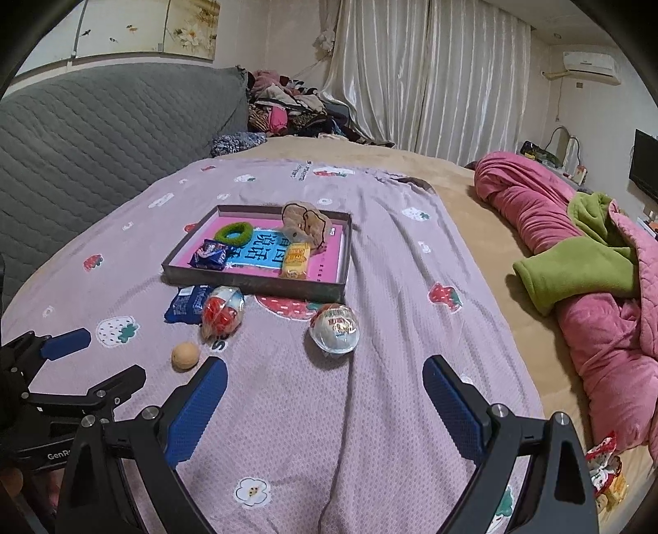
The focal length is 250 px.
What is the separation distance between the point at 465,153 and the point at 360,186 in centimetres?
243.7

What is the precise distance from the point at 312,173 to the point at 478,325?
684 mm

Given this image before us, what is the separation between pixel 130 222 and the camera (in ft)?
1.620

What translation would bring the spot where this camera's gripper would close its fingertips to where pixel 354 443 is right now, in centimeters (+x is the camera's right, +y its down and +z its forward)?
(2.4, 10.8, 7.3)

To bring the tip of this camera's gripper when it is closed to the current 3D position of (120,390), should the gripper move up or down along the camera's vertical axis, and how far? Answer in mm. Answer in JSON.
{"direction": "down", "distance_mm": 32}

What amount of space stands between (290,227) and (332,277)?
0.412 ft

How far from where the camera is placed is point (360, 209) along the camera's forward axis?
0.575m

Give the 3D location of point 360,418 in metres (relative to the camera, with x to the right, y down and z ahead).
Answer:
(0.032, 0.128, 0.222)

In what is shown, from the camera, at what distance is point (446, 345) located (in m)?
0.295

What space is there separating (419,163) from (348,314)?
121.0cm

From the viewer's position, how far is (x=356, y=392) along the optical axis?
244 millimetres

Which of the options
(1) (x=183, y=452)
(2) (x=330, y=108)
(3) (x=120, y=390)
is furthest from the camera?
(2) (x=330, y=108)

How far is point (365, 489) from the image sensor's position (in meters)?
0.167

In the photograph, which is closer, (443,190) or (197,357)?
(197,357)

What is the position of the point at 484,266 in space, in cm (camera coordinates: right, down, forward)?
(33.6, -4.4, 46.4)

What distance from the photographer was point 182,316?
304 millimetres

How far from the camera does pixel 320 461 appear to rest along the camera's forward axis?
188 mm

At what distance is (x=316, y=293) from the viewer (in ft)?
1.167

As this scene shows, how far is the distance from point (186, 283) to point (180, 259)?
0.237 ft

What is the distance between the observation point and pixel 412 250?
1.513 feet

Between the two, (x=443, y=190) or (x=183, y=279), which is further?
(x=443, y=190)

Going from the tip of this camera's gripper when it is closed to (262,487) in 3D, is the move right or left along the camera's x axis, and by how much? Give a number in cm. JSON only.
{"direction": "left", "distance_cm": 5.6}

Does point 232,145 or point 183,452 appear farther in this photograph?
point 232,145

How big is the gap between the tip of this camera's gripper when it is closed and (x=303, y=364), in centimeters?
14.9

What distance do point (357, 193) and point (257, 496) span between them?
2.202ft

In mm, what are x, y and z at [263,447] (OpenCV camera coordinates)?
(-58, 146, 191)

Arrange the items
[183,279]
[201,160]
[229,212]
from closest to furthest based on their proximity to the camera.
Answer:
[183,279], [229,212], [201,160]
